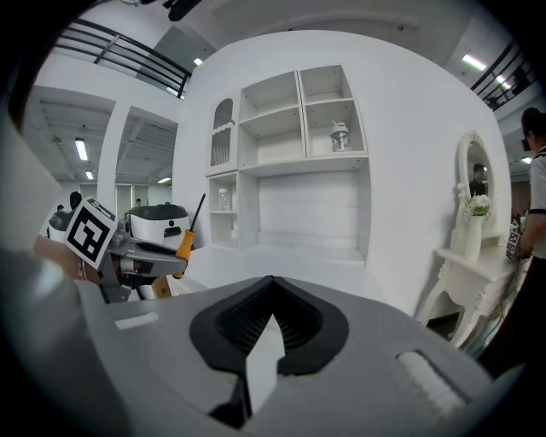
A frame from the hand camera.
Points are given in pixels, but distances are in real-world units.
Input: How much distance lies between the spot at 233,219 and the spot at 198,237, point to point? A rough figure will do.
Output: 58 cm
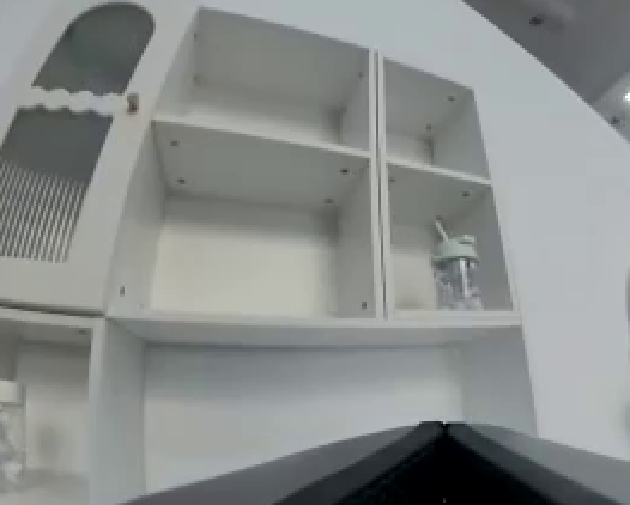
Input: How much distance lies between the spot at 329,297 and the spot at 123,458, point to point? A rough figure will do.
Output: 47 cm
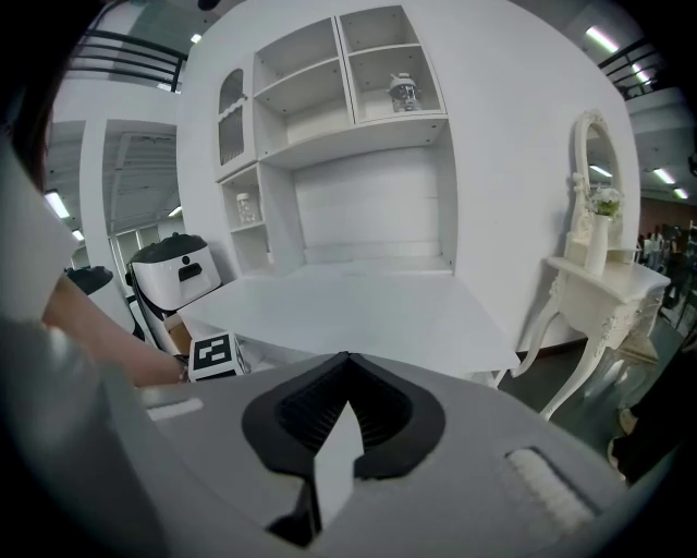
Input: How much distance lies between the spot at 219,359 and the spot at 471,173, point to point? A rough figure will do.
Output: 69 cm
